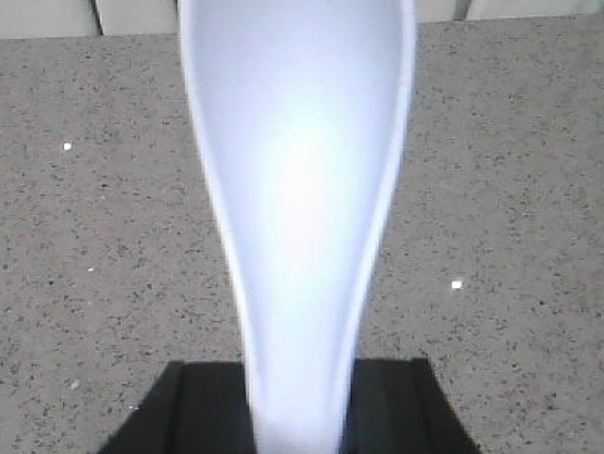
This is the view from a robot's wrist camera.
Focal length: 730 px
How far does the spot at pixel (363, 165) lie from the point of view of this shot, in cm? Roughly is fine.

11 cm

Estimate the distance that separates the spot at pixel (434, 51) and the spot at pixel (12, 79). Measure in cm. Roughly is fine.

32 cm

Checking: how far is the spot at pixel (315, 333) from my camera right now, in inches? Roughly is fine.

4 in

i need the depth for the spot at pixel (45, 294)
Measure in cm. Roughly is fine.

42 cm

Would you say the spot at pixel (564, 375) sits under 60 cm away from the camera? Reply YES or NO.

YES

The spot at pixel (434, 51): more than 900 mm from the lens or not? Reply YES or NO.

NO

